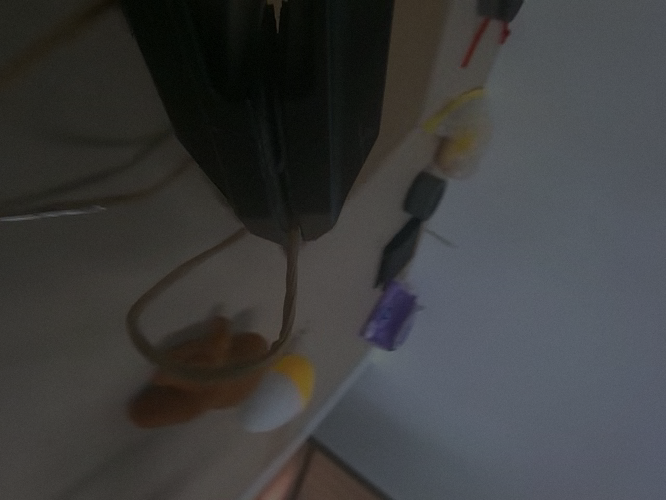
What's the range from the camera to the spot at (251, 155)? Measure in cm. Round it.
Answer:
~6 centimeters
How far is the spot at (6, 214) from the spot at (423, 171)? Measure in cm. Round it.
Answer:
~50 centimeters
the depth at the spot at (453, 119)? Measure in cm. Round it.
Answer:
~52 centimeters
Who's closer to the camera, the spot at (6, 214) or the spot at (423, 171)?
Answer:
the spot at (6, 214)
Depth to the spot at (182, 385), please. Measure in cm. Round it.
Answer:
~27 centimeters
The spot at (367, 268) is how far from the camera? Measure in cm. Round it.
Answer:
~58 centimeters
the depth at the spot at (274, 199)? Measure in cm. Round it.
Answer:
~7 centimeters
